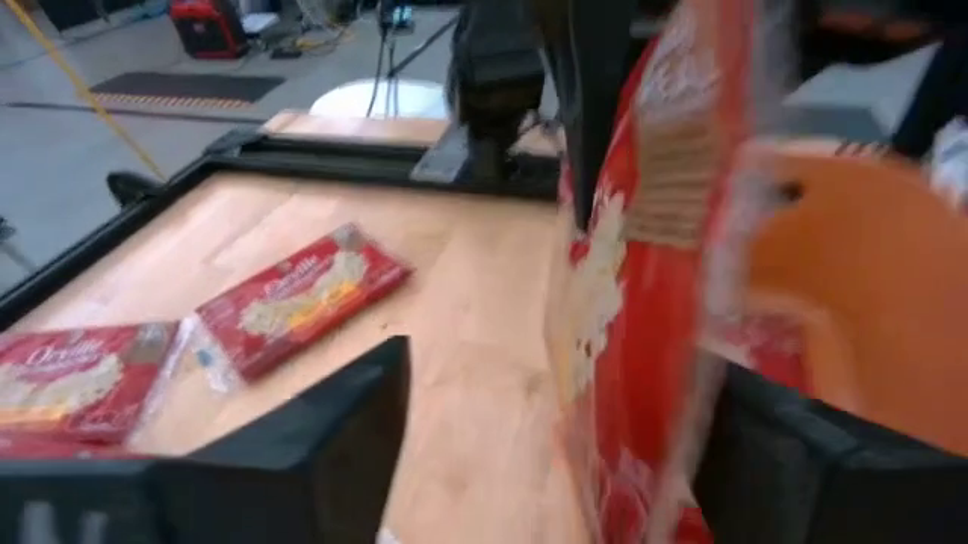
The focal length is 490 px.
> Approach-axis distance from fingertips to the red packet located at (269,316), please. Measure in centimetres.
The red packet located at (269,316) is 26.2 centimetres ahead.
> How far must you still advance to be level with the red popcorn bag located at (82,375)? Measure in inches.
8.6 inches along the approach axis.
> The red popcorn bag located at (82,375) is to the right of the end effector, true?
no
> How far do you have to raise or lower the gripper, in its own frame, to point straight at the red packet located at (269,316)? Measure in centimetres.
For the arm to point straight at the red packet located at (269,316), its up/down shift in the gripper frame is 10.9 centimetres down.
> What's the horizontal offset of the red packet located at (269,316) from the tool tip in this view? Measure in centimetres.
18.7 centimetres to the left, more or less.
